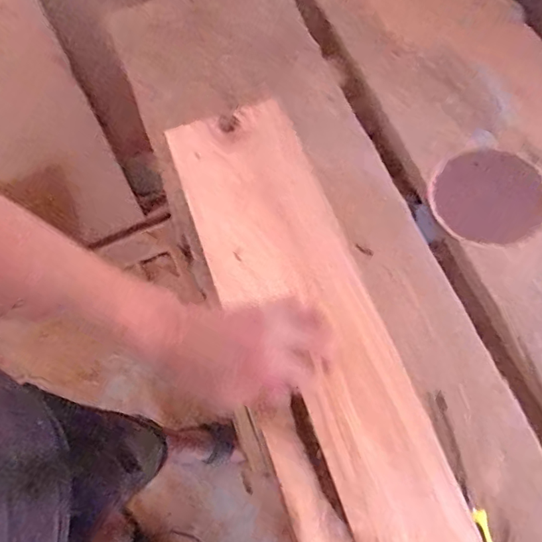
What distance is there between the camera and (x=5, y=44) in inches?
42.10

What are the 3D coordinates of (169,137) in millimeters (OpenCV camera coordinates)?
(-123, -160, 603)

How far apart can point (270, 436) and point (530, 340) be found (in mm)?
388

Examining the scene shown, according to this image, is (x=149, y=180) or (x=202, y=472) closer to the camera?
(x=202, y=472)

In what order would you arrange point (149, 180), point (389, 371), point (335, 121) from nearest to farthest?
1. point (389, 371)
2. point (335, 121)
3. point (149, 180)

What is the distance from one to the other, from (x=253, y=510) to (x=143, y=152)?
0.946 m

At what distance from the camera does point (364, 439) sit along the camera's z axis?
1.429 feet

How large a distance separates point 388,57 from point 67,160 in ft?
2.556

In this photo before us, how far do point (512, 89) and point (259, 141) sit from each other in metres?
0.491

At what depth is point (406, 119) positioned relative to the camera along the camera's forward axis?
2.666ft

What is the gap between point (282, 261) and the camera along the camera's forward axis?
519 mm

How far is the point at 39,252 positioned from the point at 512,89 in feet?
2.568

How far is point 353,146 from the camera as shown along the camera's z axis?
0.792m

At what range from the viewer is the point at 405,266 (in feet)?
2.222

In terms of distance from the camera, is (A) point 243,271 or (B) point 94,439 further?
(B) point 94,439

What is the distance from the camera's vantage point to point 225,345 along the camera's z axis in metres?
0.400

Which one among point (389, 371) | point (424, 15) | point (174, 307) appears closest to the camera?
point (174, 307)

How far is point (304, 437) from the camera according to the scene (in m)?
0.437

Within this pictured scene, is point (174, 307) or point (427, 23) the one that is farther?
point (427, 23)

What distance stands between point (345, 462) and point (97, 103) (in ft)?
3.579

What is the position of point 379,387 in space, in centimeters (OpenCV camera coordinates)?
(10.1, 10.8, 45.4)

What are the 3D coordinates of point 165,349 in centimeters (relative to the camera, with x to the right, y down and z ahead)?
(-8.5, 6.4, 39.3)

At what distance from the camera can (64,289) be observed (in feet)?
1.232
